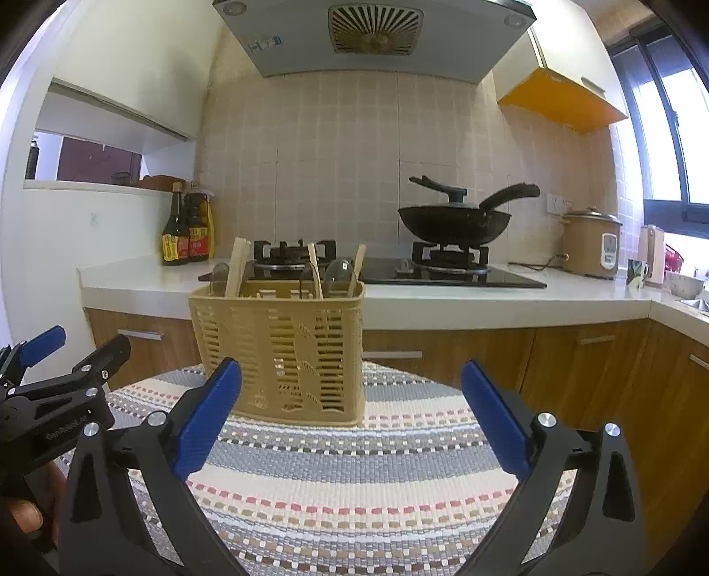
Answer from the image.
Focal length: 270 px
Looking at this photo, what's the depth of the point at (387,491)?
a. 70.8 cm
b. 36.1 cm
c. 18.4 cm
c

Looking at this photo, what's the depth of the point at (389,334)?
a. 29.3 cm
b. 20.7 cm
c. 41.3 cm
c

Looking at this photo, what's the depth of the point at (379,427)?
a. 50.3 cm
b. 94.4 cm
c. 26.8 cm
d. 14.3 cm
c

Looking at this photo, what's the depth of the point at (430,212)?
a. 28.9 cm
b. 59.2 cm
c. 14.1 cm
b

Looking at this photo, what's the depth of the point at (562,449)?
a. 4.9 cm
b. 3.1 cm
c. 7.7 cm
a

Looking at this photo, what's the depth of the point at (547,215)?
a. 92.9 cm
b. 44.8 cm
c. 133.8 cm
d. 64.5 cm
a

